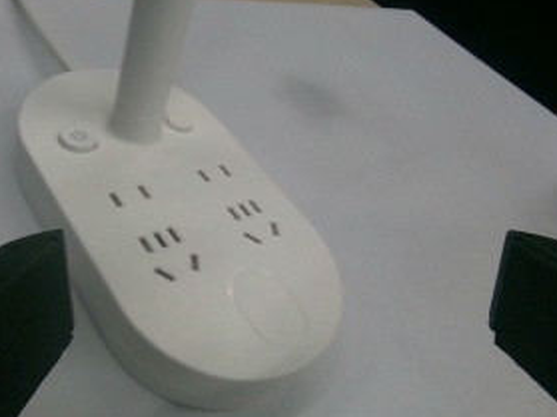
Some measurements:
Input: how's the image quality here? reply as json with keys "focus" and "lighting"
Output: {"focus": "slightly soft", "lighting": "dim"}
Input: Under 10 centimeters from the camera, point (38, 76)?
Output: No.
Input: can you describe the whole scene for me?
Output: a white, rounded device with power sockets on top sits on a pale surface, with a white post rising from one end and a power button beside it. dark gripper fingers poke in from the left and right edges, and there's a dark area in the top right corner.
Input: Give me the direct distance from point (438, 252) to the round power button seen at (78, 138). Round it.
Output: 22 centimeters.
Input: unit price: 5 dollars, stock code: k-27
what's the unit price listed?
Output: 5 dollars
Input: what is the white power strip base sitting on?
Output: a pale tabletop
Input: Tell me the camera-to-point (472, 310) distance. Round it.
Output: 26 centimeters.
